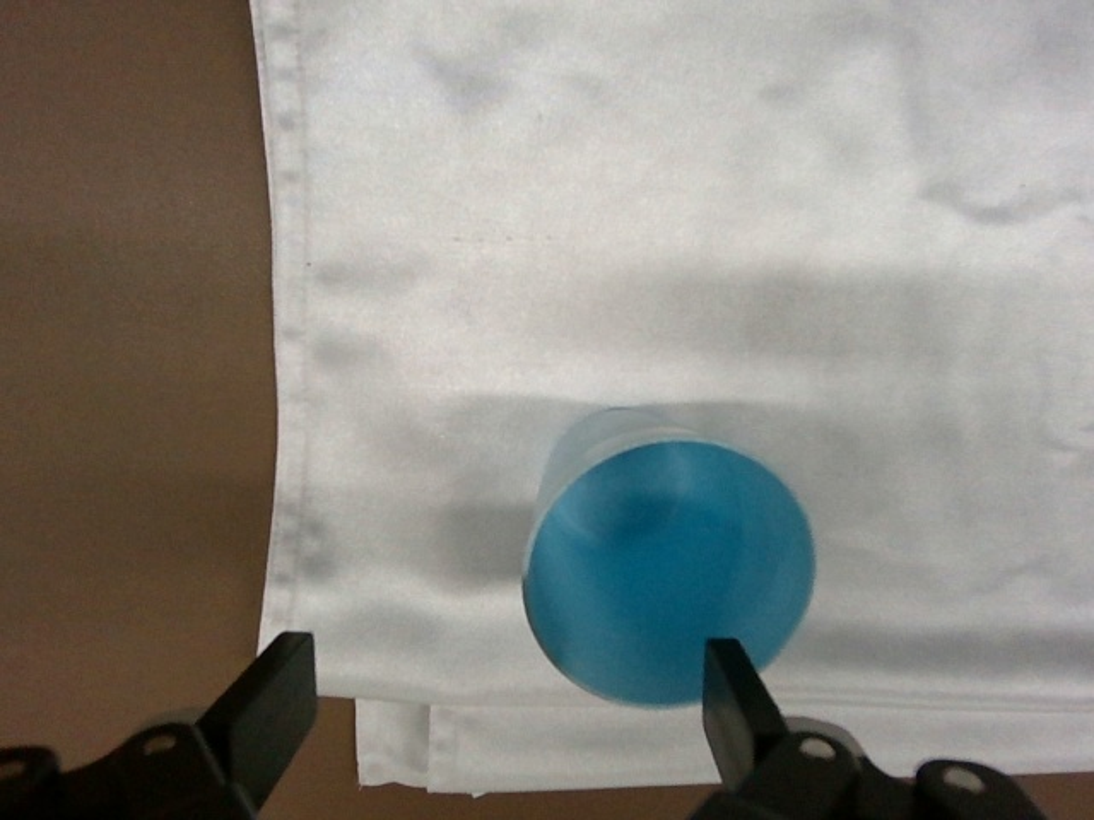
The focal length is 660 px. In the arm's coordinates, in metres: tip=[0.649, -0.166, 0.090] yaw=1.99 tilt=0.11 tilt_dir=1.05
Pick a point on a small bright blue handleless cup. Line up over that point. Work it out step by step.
Small bright blue handleless cup: at (670, 545)
Spot straight below the gripper: (509, 543)
Error right in the picture: about 0.059 m
Error up in the picture: about 0.000 m
Picture right, in the arm's axes = (cos(yaw), sin(yaw)) = (cos(1.99), sin(1.99)) = (-0.407, 0.913)
Picture up, in the arm's axes = (-sin(yaw), cos(yaw)) = (-0.913, -0.407)
Move = error right * picture right + error up * picture up = 0.059 * (-0.407, 0.913) + 0.000 * (-0.913, -0.407) = (-0.024, 0.054) m
New position = tip + move = (0.649, -0.166) + (-0.024, 0.054) = (0.625, -0.112) m
Distance to move = sqrt((-0.024)^2 + 0.054^2) = 0.059 m
Lined up to begin with (within 0.02 m)? 0.059 >= 0.02, so no
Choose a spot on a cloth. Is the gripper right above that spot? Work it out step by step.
Cloth: at (788, 226)
Spot straight below the gripper: (509, 543)
Error right in the picture: about 0.103 m
Error up in the picture: about 0.114 m
Picture right, in the arm's axes = (cos(yaw), sin(yaw)) = (cos(1.99), sin(1.99)) = (-0.407, 0.913)
Picture up, in the arm's axes = (-sin(yaw), cos(yaw)) = (-0.913, -0.407)
Move = error right * picture right + error up * picture up = 0.103 * (-0.407, 0.913) + 0.114 * (-0.913, -0.407) = (-0.146, 0.048) m
New position = tip + move = (0.649, -0.166) + (-0.146, 0.048) = (0.503, -0.118) m
Distance to move = sqrt((-0.146)^2 + 0.048^2) = 0.154 m
Lined up (within 0.02 m)? 0.154 >= 0.02, so no
